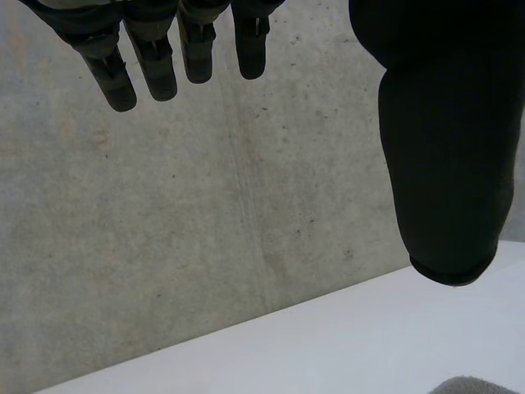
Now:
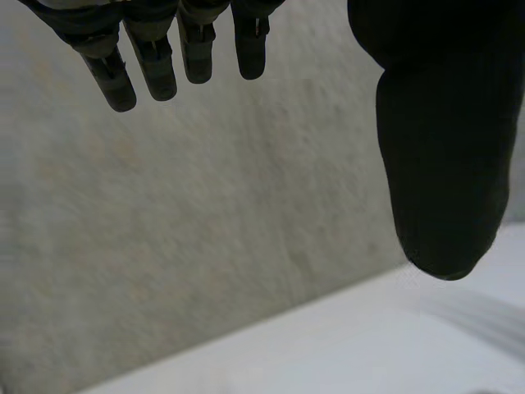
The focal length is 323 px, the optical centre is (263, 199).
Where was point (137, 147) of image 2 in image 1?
[112, 131]
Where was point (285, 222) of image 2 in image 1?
[261, 221]
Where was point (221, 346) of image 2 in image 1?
[185, 350]
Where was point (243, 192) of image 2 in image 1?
[219, 187]
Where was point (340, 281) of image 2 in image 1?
[315, 287]
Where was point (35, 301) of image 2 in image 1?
out of view
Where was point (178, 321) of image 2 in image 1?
[140, 320]
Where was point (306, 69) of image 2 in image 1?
[289, 72]
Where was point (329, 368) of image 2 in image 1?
[299, 370]
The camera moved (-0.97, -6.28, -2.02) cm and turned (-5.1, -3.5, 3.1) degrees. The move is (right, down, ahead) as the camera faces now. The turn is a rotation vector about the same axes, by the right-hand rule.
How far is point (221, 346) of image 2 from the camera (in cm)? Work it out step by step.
In image 1: (185, 350)
Lens distortion: small
With the camera's turn undone = (185, 350) rotated by (5.1, 3.5, -3.1) degrees = (215, 318)
Disparity in y = 318 − 346 = -28 px
Pixels from centre = 318 − 199 = 119 px
Depth = (focal length × move down − pixels from centre × move ahead) / disparity = (323 × (-6.28) − 119 × (-2.02)) / (-28) = (-2028.44 − (-240.38)) / (-28) = -1788.06 / (-28) = 63.9 cm
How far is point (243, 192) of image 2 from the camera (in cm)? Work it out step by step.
In image 1: (219, 187)
Lens distortion: small
With the camera's turn undone = (219, 187) rotated by (5.1, 3.5, -3.1) degrees = (237, 160)
Disparity in y = 160 − 192 = -32 px
Pixels from centre = 160 − 199 = -39 px
Depth = (focal length × move down − pixels from centre × move ahead) / disparity = (323 × (-6.28) − (-39) × (-2.02)) / (-32) = (-2028.44 − 78.78) / (-32) = -2107.22 / (-32) = 65.9 cm
